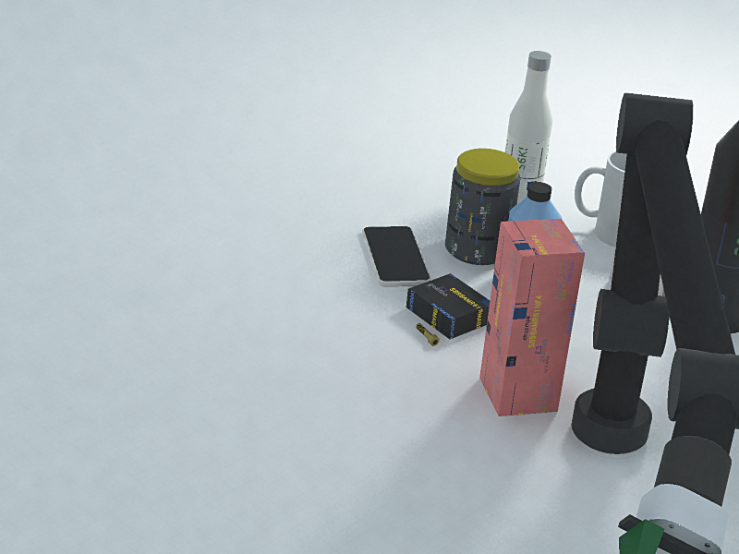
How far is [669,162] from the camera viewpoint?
1.501 m

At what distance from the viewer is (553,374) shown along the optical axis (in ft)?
5.432

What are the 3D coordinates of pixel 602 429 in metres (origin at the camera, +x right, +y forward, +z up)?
(0.255, 1.611, -0.167)

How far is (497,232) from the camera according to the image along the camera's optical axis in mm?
1926

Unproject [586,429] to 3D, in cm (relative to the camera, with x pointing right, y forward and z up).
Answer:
(23.8, 162.4, -16.8)

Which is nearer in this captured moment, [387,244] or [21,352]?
[21,352]

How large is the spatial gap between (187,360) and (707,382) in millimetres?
667

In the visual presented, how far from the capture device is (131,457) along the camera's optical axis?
1562mm

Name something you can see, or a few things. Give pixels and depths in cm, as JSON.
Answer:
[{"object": "bottle", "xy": [531, 124], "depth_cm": 200.7}, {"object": "box", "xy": [530, 316], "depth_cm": 160.5}]

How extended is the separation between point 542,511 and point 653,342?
0.213 meters

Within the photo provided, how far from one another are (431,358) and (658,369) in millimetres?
274

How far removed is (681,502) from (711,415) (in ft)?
0.319

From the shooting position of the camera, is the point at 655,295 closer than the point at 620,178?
Yes

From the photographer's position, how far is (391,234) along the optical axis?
1.992m

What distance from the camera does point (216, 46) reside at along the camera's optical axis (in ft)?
8.251

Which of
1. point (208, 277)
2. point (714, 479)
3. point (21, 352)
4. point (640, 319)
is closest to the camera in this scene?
point (714, 479)

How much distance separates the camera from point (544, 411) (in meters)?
1.682

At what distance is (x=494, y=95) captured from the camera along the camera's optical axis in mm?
2425
